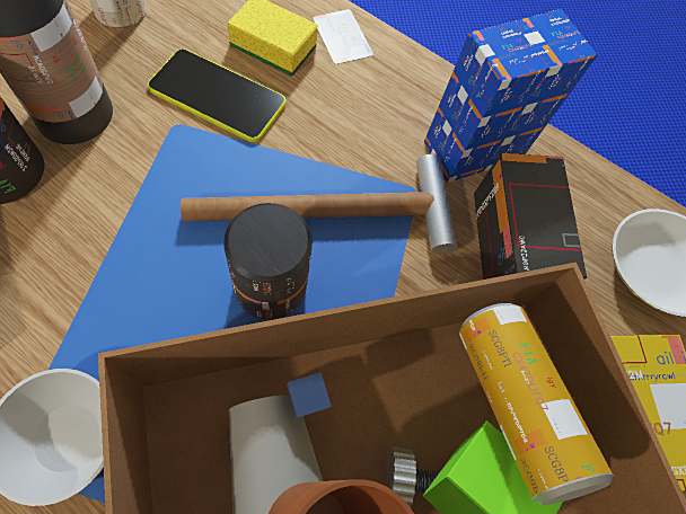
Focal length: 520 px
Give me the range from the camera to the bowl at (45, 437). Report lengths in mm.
444 mm
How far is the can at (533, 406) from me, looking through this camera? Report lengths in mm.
363 mm
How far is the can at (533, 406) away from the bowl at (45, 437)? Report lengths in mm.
402 mm
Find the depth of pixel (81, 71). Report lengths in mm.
507 mm
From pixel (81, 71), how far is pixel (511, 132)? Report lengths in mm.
444 mm
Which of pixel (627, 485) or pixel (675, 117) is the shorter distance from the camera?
pixel (627, 485)
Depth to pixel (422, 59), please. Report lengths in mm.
678 mm
